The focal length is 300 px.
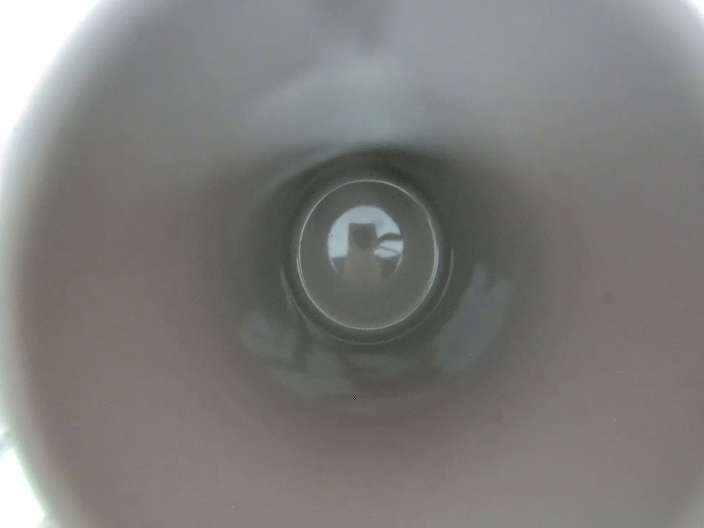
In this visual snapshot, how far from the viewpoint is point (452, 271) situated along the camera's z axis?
146 millimetres

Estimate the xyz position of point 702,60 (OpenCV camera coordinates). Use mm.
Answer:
(62, -33, 49)

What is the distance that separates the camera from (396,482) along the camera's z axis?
0.216 ft

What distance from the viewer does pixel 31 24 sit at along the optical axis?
54 mm

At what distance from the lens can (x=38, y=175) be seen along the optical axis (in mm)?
59

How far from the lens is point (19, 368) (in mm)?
57

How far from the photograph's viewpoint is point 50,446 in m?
0.058

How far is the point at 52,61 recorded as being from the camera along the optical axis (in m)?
0.055

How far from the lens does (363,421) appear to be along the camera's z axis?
0.085 meters

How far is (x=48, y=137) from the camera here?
2.30 inches
